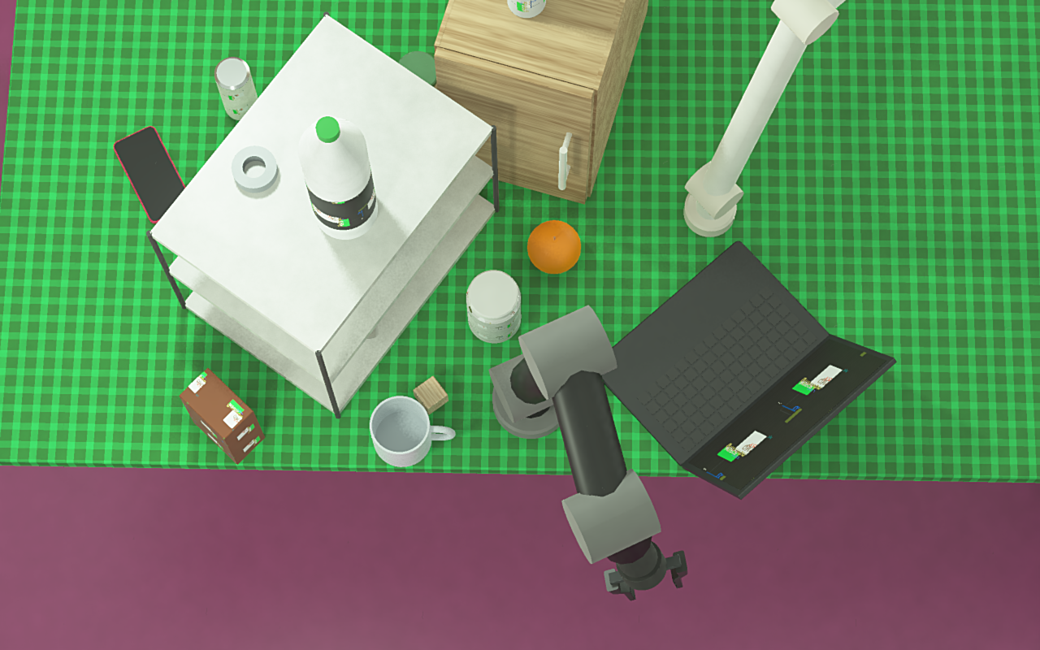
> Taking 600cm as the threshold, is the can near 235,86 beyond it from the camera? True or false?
false
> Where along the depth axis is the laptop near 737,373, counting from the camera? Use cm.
356
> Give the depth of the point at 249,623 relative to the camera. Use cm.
434
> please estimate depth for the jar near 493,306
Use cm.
347
